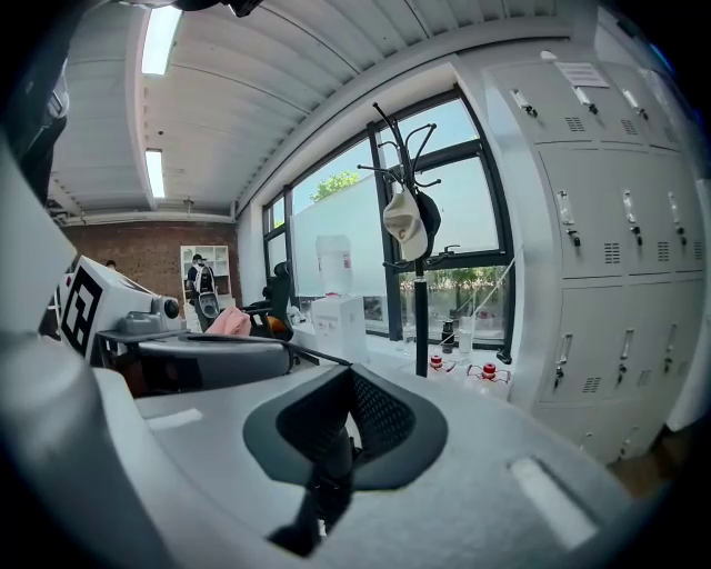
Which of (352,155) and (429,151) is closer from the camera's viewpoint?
(429,151)

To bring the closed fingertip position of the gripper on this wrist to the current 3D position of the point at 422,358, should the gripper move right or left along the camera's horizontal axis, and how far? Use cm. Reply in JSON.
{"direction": "right", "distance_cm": 28.4}

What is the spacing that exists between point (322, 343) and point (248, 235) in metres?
2.797

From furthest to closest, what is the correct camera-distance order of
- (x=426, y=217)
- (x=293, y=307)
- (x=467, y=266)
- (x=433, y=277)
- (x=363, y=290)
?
(x=293, y=307), (x=363, y=290), (x=433, y=277), (x=467, y=266), (x=426, y=217)

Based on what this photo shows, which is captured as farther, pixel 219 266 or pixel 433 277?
pixel 219 266

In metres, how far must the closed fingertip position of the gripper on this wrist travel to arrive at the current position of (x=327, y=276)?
1.076

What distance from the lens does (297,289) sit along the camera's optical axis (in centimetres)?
241.1

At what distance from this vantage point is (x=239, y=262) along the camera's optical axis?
3338 mm

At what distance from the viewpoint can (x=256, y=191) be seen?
251.9 cm

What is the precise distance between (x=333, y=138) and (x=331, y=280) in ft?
5.357

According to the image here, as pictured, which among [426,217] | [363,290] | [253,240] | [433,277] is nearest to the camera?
[426,217]

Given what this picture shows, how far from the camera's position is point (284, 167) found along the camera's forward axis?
191.1 cm

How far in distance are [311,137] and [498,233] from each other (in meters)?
2.063

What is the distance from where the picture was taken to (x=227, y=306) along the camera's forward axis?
2.884m

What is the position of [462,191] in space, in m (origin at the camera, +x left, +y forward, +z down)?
(-0.807, 1.020, -0.661)

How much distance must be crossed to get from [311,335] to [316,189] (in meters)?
1.830

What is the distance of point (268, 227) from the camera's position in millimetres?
2911

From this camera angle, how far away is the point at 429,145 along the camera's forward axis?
1.107 meters

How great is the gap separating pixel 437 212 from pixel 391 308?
3.193ft

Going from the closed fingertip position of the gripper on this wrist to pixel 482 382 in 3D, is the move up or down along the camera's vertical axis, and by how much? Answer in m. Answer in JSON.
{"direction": "down", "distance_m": 0.440}

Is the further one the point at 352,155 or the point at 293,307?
the point at 293,307

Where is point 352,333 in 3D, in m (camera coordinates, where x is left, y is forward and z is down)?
(0.003, 1.162, 0.375)

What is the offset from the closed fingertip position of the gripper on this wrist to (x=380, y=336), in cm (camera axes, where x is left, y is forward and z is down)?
(-27.0, 144.9, 47.5)

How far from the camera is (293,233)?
236.9 cm

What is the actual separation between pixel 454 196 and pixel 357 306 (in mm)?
1104

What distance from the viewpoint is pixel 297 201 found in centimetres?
234.0

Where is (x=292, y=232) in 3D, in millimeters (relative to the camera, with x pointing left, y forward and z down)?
(907, 2383, -729)
